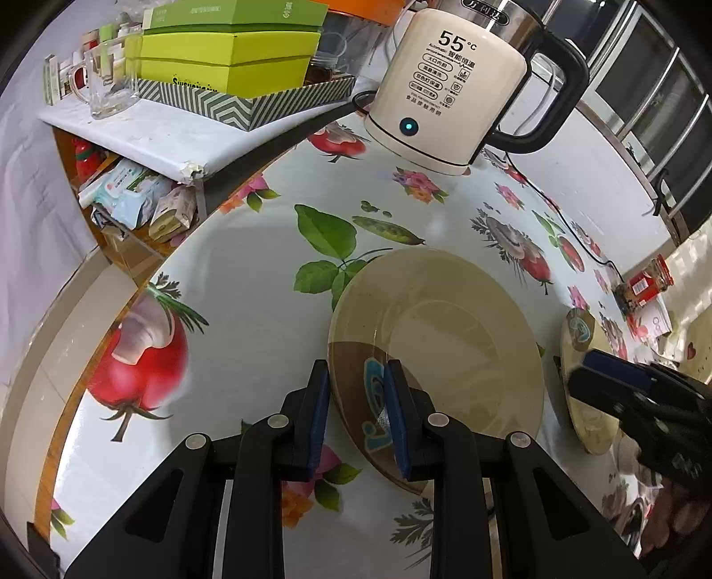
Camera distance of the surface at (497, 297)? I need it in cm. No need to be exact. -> about 17 centimetres
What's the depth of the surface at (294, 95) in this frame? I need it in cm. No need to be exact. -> about 23 centimetres
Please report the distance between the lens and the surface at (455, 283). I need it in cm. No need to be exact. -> about 17 centimetres
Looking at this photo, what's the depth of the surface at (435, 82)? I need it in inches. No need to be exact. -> about 8 inches
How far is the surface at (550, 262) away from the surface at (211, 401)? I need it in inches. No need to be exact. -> about 14 inches
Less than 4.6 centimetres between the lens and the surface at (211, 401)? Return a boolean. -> false
